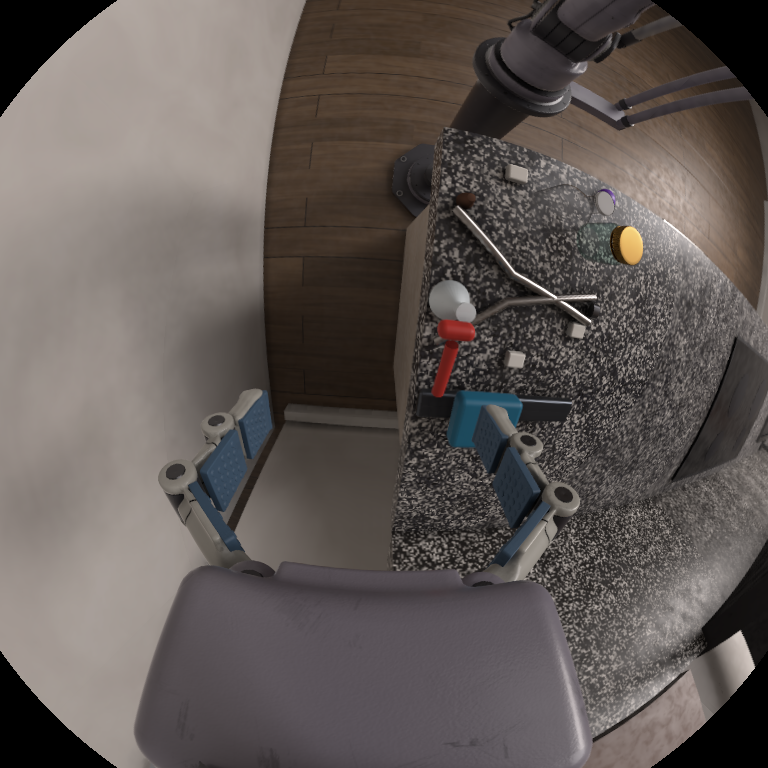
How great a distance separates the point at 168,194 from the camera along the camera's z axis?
446 millimetres

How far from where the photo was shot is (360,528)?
0.903 metres

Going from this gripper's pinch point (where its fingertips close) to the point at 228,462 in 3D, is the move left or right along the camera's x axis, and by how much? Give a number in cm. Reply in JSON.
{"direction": "left", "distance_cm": 5.4}

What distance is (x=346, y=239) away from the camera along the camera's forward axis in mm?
1119

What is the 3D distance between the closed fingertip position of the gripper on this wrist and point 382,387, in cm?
130.2

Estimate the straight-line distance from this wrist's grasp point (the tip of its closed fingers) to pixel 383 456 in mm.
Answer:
1178

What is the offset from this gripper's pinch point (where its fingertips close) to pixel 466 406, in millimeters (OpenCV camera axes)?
(104, 11, 189)

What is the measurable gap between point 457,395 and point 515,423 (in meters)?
0.089

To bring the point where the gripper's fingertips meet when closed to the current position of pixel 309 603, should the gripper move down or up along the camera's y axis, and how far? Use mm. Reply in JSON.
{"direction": "down", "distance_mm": 21}

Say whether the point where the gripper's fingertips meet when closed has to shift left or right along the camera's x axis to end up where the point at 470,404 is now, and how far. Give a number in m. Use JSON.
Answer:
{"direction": "right", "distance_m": 0.109}

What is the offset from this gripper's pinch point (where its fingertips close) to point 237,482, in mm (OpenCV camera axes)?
(-55, 24, -39)

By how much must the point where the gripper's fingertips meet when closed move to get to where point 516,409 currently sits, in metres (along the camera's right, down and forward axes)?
(0.174, 0.016, 0.192)

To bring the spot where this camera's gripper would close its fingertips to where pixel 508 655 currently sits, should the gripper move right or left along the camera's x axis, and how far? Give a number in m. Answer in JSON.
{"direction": "right", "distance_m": 0.026}

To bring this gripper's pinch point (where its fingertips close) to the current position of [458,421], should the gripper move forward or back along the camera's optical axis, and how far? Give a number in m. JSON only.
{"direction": "forward", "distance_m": 0.200}

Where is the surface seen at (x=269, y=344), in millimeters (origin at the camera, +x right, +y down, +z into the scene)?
(-577, -199, 1332)

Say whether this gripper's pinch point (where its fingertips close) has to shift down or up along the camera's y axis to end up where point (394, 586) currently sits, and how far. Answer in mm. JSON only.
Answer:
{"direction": "down", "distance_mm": 23}

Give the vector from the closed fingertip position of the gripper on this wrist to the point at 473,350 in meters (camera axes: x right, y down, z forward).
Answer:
(0.132, -0.064, 0.245)

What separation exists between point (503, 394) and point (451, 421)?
7.8 centimetres

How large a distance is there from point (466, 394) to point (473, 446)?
7.4 centimetres

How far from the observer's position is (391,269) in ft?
3.877
